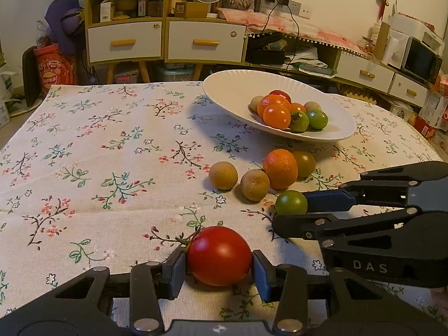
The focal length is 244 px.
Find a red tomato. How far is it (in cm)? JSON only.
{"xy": [219, 255], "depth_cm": 13.1}
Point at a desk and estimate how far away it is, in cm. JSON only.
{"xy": [95, 157], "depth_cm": 22.9}
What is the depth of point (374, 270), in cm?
9.7
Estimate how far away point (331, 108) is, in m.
0.316
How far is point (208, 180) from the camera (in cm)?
22.3
